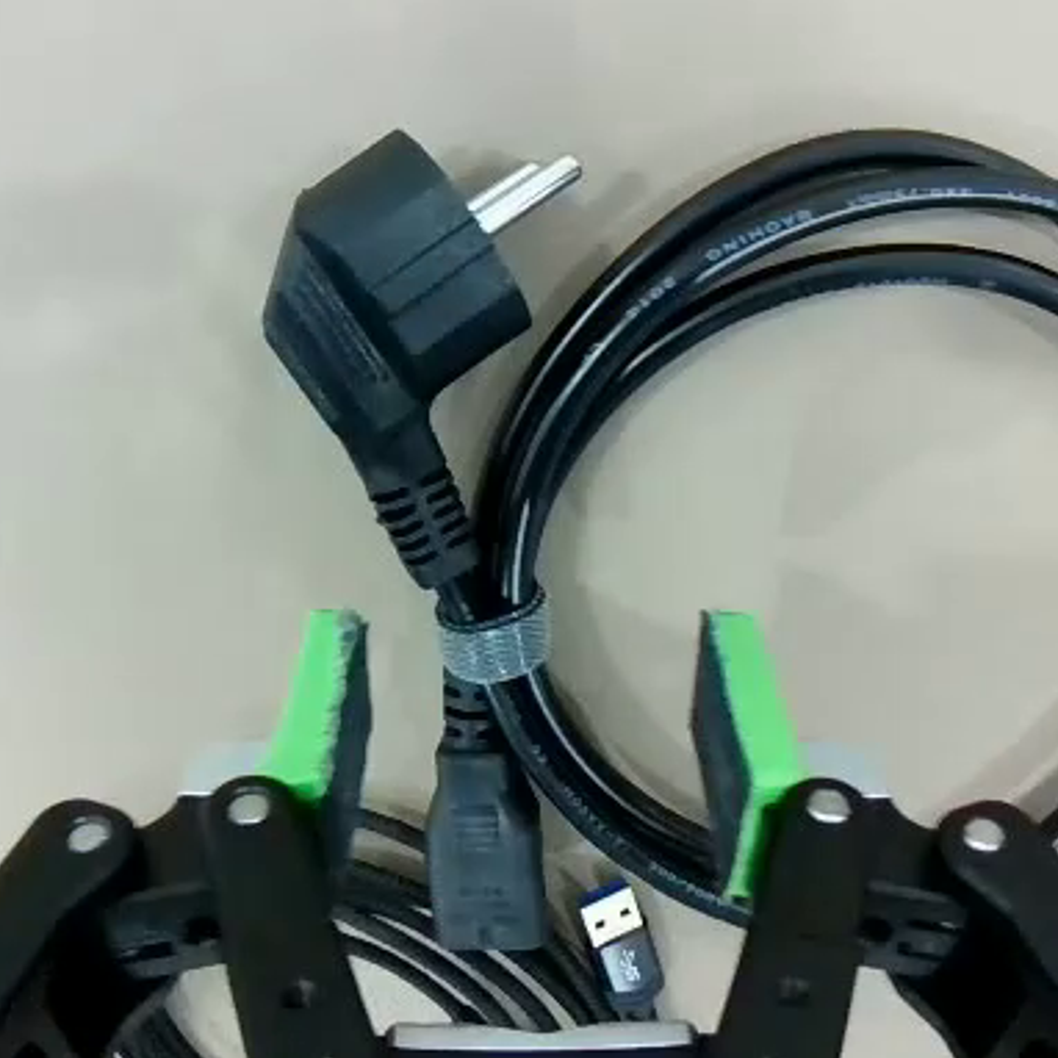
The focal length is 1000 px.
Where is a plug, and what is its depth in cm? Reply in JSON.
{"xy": [391, 297], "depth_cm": 13.2}
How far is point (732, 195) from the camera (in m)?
0.144
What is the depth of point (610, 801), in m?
0.179
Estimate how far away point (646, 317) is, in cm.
14.9
